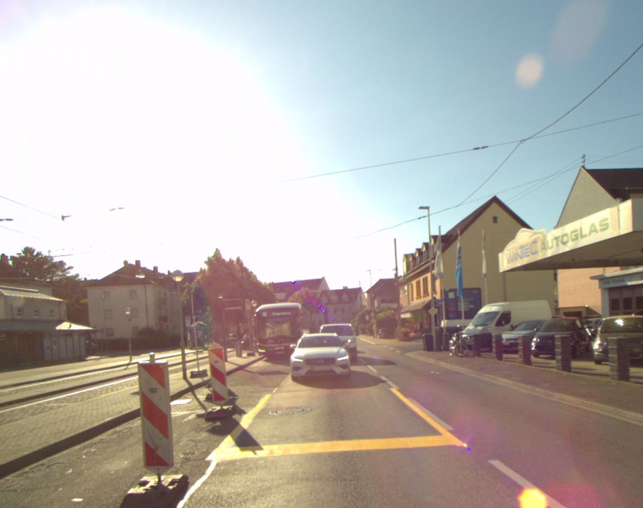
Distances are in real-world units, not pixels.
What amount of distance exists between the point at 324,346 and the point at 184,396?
5.83m

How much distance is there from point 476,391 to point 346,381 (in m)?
3.64

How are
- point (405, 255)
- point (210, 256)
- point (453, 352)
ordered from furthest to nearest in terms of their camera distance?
point (210, 256)
point (405, 255)
point (453, 352)

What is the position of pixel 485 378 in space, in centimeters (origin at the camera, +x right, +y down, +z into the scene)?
(492, 367, 1180)

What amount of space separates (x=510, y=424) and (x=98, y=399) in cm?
1148

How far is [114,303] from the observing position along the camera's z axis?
69.9m

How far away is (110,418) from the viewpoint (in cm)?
816

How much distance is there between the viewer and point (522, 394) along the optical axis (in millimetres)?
9381

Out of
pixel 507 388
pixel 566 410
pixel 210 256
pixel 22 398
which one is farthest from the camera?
pixel 210 256

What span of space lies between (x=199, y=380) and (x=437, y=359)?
10392mm

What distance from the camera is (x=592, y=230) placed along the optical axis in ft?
38.2

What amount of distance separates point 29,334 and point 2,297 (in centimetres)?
330

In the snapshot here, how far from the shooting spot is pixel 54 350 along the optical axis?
36.8m

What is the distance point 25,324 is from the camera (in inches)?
1384

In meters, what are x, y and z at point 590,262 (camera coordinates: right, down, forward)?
(11.74, 0.37, 17.81)

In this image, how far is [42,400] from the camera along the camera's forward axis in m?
12.8

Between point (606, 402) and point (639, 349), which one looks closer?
point (606, 402)

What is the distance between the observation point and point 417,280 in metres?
48.9

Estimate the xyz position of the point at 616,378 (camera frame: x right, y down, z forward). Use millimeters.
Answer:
(6658, 2744, 8688)

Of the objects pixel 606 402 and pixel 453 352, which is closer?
pixel 606 402

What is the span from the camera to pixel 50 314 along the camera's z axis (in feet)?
132

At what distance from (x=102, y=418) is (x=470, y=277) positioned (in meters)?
35.8

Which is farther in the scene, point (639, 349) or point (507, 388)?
point (639, 349)
